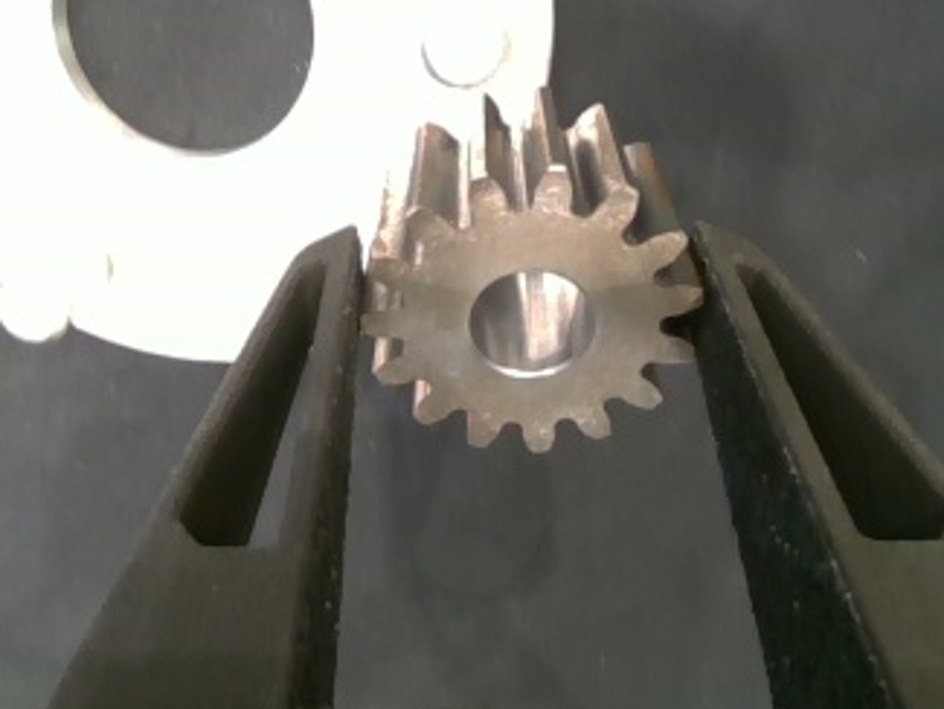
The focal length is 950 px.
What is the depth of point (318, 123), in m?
0.185
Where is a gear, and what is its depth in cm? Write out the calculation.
Location: (527, 294)
Edge pixels: (484, 131), (560, 420)
Apparent span = √((560 - 484)² + (420 - 131)²) = 299 px
Actual span ≈ 3.7 cm
Distance from the camera = focal length · actual span / apparent span = 950 · 3.7 / 299 = 11.8 cm
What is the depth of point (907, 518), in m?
0.082
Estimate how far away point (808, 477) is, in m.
0.082
